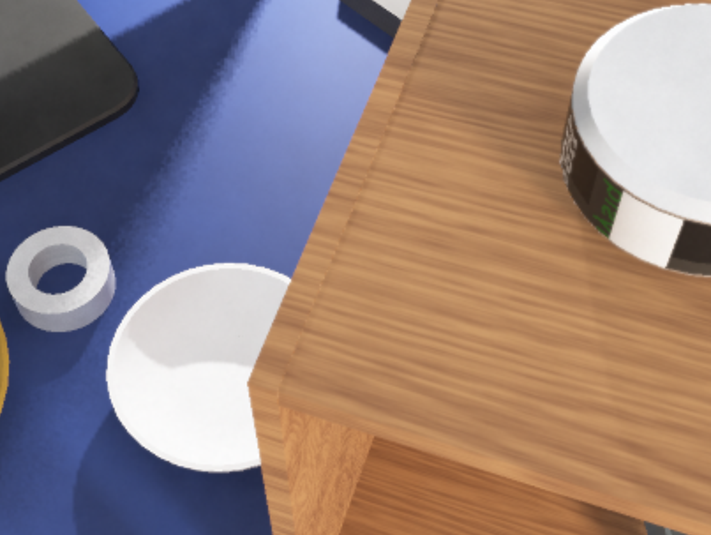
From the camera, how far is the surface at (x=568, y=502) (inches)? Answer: 22.6 inches
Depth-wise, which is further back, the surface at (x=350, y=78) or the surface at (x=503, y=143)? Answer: The surface at (x=350, y=78)
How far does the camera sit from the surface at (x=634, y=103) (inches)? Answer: 14.3 inches
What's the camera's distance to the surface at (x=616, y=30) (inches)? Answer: 15.0 inches
